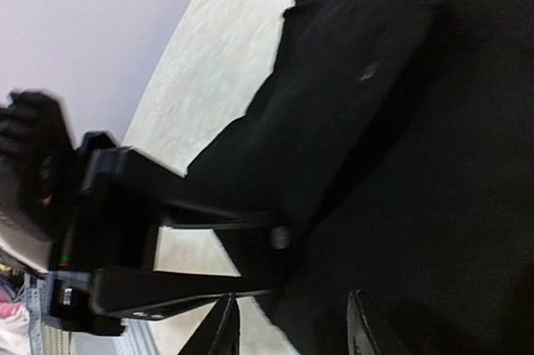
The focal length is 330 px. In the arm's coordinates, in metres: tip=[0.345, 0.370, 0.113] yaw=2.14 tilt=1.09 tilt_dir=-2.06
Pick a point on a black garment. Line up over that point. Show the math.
Black garment: at (416, 132)
Spot straight below the gripper: (395, 294)
Error right in the image ≈ 0.024 m
Error up in the image ≈ 0.078 m
Image right, in the arm's axes = (cos(yaw), sin(yaw)) = (cos(2.14), sin(2.14)) = (-0.539, 0.842)
Image up, in the arm's axes = (-sin(yaw), cos(yaw)) = (-0.842, -0.539)
Move = error right × image right + error up × image up = 0.024 × (-0.539, 0.842) + 0.078 × (-0.842, -0.539) = (-0.079, -0.022) m
Goal = tip + move = (0.345, 0.370) + (-0.079, -0.022) = (0.266, 0.348) m
Length of the move = √((-0.079)² + (-0.022)²) = 0.082 m
Lined up before moving (within 0.02 m)? 0.082 ≥ 0.02, so no
